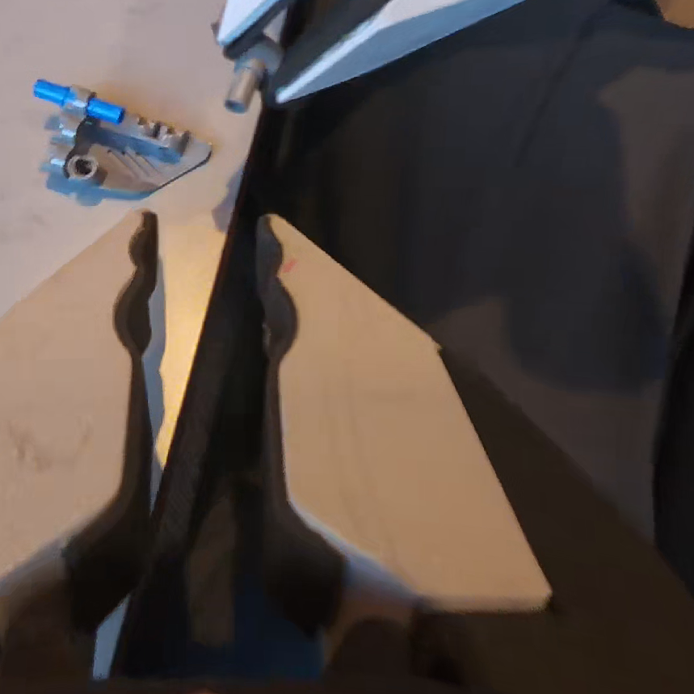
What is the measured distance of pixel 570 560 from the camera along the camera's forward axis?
0.075 metres

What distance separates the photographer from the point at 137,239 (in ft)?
0.376

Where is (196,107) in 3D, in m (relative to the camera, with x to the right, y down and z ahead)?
(-0.043, -0.068, 0.172)

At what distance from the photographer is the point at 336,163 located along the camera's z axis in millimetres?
275

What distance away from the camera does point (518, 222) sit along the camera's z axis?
0.271 meters

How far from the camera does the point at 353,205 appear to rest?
27.3cm

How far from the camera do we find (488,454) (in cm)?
8.5

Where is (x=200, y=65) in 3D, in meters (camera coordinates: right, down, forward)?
(-0.043, -0.082, 0.176)

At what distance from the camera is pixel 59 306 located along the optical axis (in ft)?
0.312

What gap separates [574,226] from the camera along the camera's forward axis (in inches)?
10.72

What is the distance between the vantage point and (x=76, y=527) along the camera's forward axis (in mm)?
67
